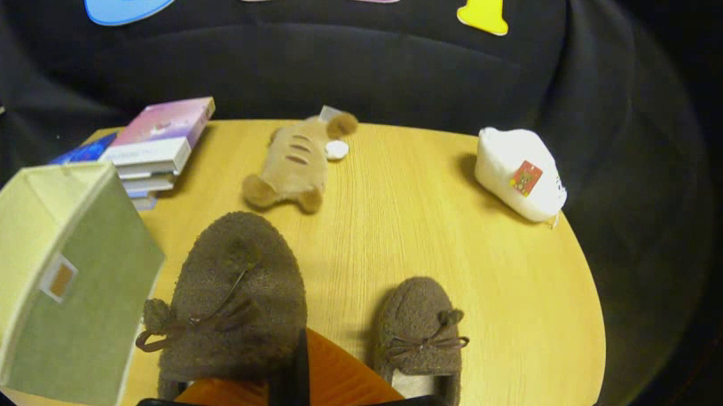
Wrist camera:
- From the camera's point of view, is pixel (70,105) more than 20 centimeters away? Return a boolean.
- True
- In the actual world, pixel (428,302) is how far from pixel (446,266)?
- It's about 11.2 centimeters.
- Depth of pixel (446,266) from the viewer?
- It's about 36.1 centimeters away.
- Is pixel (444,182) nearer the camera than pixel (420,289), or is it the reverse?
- Pixel (420,289), it seems.
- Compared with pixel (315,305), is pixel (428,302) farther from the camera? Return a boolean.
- False
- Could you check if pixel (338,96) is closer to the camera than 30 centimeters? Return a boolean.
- False
